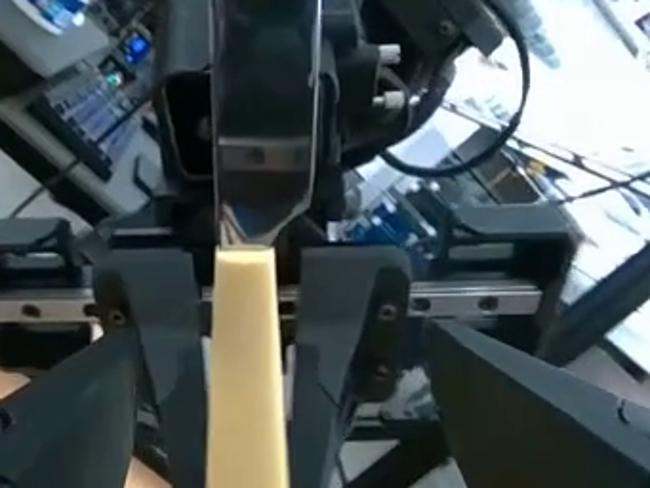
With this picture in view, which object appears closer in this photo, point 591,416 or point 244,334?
point 591,416

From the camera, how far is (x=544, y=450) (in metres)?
0.079

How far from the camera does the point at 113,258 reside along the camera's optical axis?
17.4cm

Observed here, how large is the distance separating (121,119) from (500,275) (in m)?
0.968

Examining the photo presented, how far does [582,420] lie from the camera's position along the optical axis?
0.242 ft

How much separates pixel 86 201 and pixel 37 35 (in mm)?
269

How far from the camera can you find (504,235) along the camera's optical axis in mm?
198

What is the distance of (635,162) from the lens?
4.253 m

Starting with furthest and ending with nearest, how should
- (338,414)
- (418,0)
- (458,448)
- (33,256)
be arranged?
(418,0) → (33,256) → (338,414) → (458,448)

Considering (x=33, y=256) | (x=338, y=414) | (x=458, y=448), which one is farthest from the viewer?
(x=33, y=256)

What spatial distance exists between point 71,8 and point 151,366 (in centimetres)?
91.3

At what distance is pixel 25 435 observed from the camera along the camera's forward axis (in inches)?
2.48

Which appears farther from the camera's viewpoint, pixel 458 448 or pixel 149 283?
pixel 149 283

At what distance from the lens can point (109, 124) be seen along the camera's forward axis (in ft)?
3.187

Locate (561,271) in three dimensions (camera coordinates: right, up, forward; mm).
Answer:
(69, -8, 199)

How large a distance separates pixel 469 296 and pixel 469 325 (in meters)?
0.015

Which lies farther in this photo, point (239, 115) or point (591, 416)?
point (239, 115)

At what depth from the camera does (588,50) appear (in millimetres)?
3986

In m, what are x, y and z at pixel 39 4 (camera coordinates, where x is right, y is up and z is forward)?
(-0.430, 0.362, 0.868)

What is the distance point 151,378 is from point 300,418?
1.50 inches

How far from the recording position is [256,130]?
121 mm

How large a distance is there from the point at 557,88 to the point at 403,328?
4.276 meters

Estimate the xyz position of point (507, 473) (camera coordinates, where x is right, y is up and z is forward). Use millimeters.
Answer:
(24, -30, 87)
